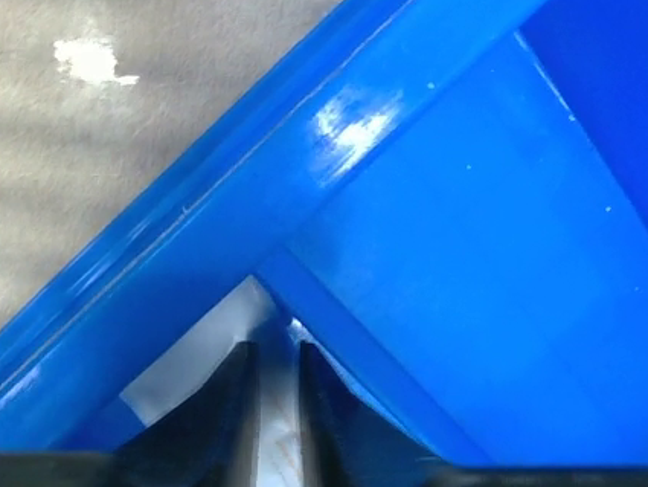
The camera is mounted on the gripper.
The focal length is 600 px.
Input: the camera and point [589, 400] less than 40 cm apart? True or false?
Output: True.
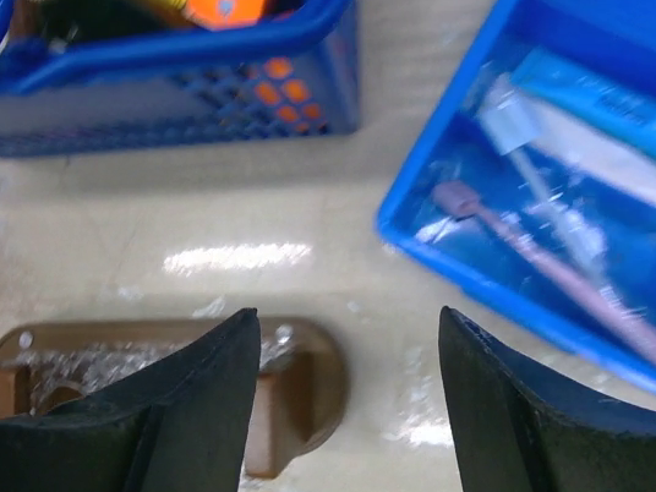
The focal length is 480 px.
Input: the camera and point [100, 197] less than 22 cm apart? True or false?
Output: False.
